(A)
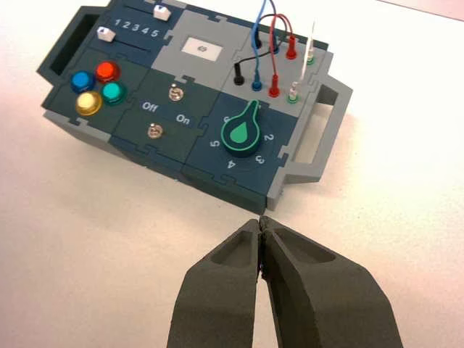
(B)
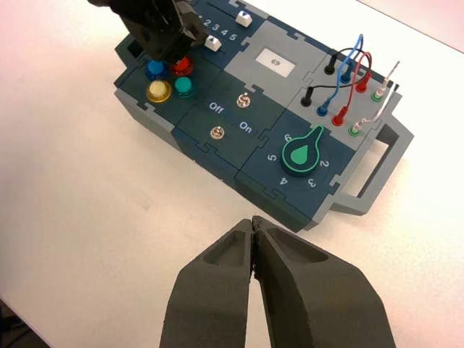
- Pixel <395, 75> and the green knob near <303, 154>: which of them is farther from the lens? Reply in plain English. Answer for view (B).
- pixel <395, 75>
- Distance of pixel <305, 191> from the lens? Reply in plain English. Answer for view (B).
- The camera is 35.6 centimeters from pixel <305, 191>.
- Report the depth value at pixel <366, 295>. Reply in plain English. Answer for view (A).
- I'd estimate 7.2 centimeters.
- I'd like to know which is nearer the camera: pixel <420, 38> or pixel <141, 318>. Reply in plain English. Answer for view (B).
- Pretty sure it's pixel <141, 318>.
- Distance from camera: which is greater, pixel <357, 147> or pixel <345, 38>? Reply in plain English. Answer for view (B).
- I think pixel <345, 38>.
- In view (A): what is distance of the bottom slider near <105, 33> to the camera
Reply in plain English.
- That's 40.4 centimeters.
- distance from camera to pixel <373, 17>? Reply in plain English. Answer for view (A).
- 48.5 centimeters.
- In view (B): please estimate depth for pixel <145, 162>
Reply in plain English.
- 47.2 centimeters.
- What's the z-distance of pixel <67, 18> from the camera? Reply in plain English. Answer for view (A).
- Looks like 55.3 centimeters.
